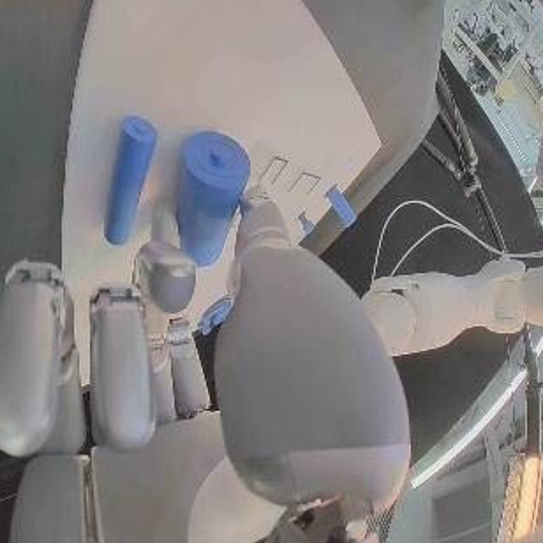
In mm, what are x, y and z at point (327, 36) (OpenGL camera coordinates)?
(38, 105, -111)

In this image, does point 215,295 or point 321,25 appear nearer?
point 321,25

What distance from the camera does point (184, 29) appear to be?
0.063 meters

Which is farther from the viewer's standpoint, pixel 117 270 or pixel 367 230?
pixel 367 230

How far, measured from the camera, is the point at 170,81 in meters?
0.074

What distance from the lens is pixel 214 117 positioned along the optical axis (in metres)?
0.102

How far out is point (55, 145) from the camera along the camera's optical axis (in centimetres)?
5.8

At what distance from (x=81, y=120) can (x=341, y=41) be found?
0.146 metres

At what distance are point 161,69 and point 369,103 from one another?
20.8cm

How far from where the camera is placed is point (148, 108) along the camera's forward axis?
7.5 centimetres

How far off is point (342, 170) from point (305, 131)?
0.462 feet

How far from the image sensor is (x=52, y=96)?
0.047 meters

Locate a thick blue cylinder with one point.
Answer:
(208, 194)

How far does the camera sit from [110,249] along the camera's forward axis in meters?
0.113

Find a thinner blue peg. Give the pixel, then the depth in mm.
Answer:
(131, 178), 76 mm

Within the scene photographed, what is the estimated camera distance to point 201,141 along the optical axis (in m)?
0.100

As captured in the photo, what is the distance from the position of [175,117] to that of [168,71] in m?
0.019

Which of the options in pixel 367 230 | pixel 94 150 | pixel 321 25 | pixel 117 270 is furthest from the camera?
pixel 367 230

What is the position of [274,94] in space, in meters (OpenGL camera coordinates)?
(0.005, 0.078, -0.118)
